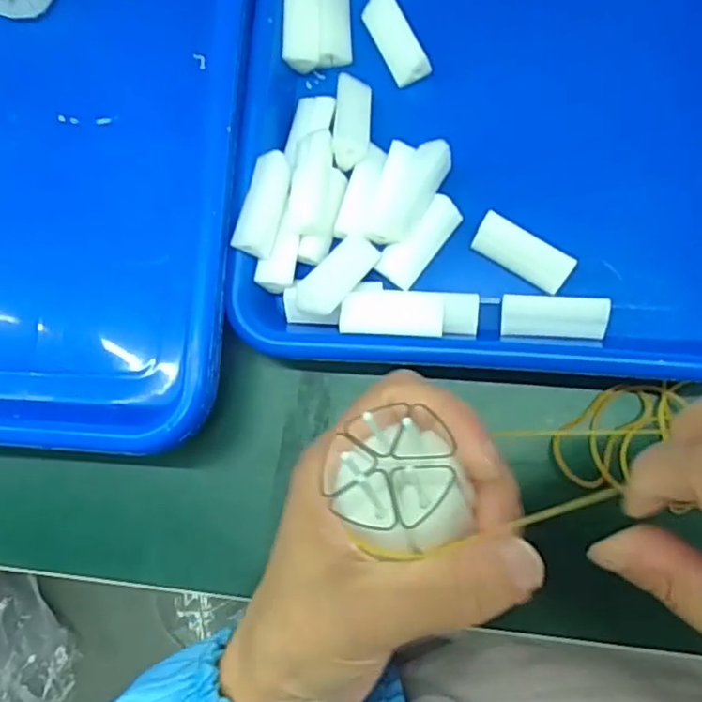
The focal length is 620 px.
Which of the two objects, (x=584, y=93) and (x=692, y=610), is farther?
(x=584, y=93)

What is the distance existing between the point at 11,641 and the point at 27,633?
2.2 cm

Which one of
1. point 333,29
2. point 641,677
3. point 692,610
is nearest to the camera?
point 692,610

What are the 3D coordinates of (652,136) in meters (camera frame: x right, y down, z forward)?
(0.149, -0.106, 0.306)

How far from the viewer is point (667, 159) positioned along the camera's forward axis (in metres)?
0.30

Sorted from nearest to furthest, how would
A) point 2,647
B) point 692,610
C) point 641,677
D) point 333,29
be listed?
point 692,610, point 641,677, point 333,29, point 2,647

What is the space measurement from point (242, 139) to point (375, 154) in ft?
0.21

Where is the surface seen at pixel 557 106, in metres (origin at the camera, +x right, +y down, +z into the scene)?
(0.108, -0.127, 0.321)

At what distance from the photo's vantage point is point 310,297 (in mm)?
273

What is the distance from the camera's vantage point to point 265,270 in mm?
289

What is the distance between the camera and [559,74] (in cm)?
32.5

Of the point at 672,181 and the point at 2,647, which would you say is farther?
the point at 2,647

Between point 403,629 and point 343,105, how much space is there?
23.2cm

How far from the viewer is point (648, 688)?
0.27 m

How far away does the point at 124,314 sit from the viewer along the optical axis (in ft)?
0.99

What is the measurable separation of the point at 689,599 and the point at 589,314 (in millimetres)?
128

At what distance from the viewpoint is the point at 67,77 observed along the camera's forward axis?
32.5 cm

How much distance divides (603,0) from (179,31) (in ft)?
0.74

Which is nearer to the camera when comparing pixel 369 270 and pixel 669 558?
pixel 669 558

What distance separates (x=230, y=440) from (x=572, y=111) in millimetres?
241

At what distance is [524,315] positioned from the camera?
0.28m

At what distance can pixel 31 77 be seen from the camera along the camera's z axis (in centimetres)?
32.7

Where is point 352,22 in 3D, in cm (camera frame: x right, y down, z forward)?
(0.1, -17.3, 32.4)
